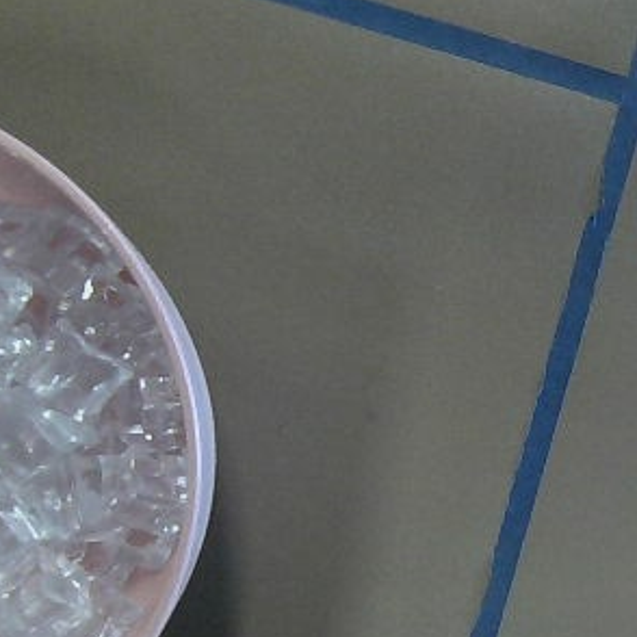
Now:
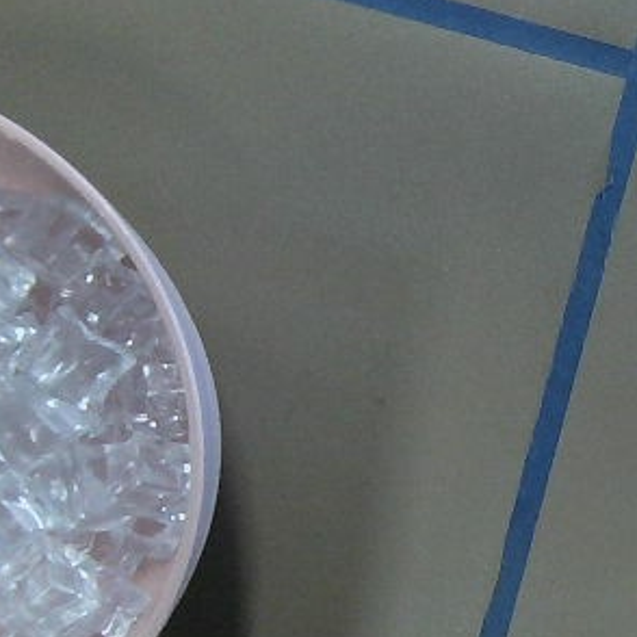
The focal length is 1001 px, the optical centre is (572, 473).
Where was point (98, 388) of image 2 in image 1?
[94, 401]
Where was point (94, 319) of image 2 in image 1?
[91, 332]
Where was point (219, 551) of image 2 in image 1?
[210, 559]
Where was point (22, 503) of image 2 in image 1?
[17, 514]
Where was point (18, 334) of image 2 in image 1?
[15, 346]
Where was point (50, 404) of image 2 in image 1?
[46, 415]
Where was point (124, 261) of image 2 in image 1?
[123, 274]
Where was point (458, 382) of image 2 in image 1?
[449, 398]
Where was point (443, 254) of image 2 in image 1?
[436, 272]
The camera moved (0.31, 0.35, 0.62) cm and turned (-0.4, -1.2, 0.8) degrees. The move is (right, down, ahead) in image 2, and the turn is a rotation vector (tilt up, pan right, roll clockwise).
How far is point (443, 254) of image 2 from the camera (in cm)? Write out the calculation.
Same point in image 1: (436, 272)
Lens distortion: small
Without the rotation = (436, 272) rotated by (0.4, 1.2, -0.8) degrees = (454, 267)
Shift in y = 267 − 254 = 13 px
Pixels from centre = 267 − 473 = -206 px
Depth = (focal length × move down − pixels from centre × move ahead) ÷ shift = (1001 × 0.35 − (-206) × 0.62) ÷ 13 = (350.35 − (-127.72)) ÷ 13 = 478.07 ÷ 13 = 36.8 cm
